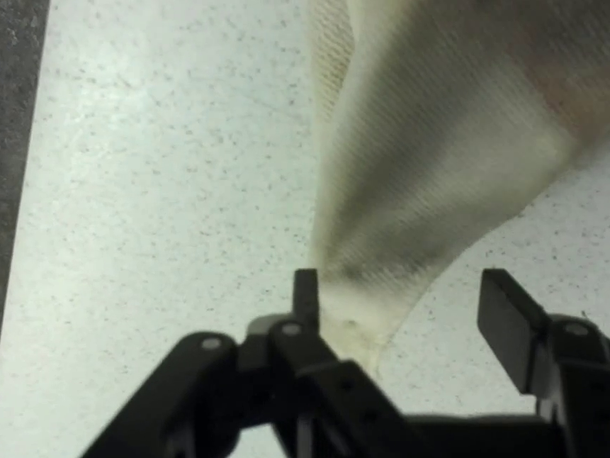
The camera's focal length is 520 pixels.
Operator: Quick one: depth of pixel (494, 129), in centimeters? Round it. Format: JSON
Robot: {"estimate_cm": 17}
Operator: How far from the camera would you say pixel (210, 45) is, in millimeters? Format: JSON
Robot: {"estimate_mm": 178}
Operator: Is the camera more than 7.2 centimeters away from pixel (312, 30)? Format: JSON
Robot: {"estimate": true}
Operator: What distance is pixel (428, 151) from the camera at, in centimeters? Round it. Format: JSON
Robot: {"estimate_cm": 17}
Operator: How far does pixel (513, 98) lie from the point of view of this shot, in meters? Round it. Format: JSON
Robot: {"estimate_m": 0.16}
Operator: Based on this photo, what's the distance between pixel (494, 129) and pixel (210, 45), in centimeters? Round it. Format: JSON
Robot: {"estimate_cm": 10}
